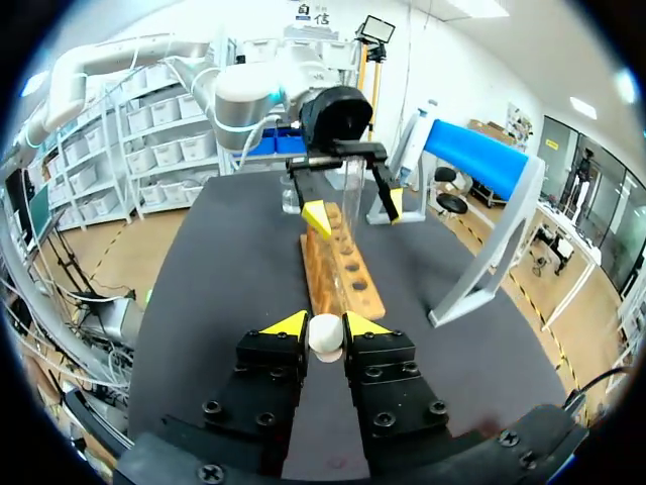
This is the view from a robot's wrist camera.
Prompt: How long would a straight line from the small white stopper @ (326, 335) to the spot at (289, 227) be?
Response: 0.398 m

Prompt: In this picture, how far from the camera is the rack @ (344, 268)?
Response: 0.267 m

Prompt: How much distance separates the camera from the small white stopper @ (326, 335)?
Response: 0.090 m

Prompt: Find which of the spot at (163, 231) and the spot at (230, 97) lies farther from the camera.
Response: the spot at (163, 231)

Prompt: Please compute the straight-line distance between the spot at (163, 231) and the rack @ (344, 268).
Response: 2.094 m

